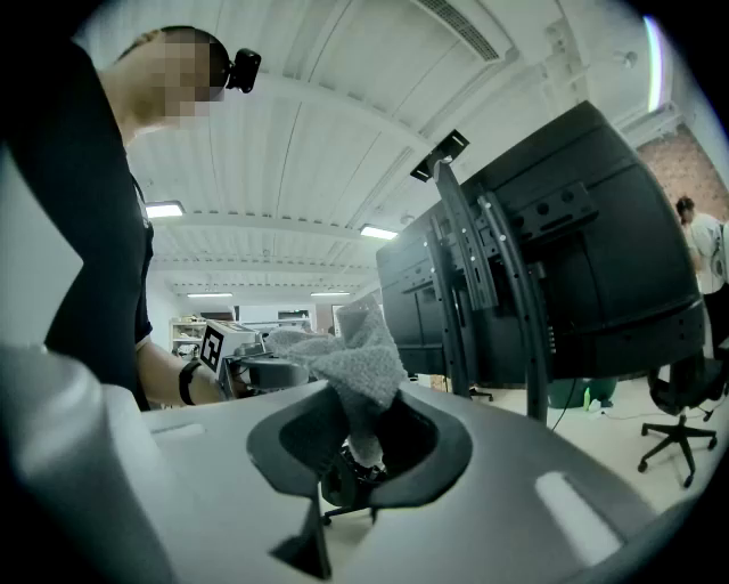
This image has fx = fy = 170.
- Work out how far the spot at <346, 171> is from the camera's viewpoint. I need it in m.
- It's about 1.7 m away.
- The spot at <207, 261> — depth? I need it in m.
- 2.8 m or so.
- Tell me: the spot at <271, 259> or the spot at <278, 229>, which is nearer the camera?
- The spot at <278, 229> is the nearer one.
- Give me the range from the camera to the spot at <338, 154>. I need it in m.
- Estimated at 1.5 m.
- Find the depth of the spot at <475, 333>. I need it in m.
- Around 0.5 m.
